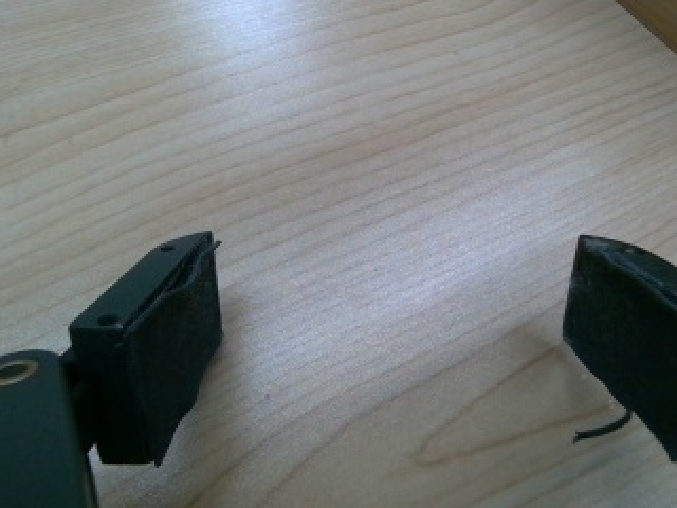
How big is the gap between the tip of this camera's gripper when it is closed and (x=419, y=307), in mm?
13

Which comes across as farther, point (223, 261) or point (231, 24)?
point (231, 24)

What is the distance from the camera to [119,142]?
0.13 meters

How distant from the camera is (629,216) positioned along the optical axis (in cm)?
12.3

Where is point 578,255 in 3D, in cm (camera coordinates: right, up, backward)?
(4.5, 0.0, -8.6)

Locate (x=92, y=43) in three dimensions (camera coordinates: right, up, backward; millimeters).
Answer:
(-78, 67, -146)

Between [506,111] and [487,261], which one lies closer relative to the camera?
[487,261]

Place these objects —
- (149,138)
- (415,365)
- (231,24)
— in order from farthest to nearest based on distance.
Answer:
(231,24) > (149,138) > (415,365)

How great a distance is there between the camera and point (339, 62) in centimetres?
14.6

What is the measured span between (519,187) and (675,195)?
0.148 ft

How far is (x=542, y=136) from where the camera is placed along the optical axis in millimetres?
135

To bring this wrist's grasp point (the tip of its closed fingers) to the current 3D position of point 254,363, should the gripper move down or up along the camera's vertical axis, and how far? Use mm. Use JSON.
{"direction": "down", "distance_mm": 22}

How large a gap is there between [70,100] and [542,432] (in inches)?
6.01

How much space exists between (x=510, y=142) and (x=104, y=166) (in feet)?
0.38

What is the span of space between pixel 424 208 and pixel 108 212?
0.269 ft

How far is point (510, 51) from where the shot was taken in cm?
15.1

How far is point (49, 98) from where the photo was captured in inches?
5.32

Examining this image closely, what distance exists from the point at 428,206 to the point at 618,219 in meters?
0.05

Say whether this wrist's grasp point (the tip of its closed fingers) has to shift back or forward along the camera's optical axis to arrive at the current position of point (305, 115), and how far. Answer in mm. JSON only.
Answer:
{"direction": "forward", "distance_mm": 24}

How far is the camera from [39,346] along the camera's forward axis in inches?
4.04

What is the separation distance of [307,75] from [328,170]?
3.7 cm

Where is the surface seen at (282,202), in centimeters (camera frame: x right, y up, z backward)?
(-1.5, 1.4, -12.2)

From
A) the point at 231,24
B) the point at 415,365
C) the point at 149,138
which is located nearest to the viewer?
the point at 415,365

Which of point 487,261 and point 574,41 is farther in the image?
point 574,41

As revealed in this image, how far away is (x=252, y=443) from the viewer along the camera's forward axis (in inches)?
3.75

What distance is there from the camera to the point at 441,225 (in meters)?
0.12

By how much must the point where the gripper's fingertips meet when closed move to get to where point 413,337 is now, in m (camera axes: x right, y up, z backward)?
(0.005, -0.017, 0.005)
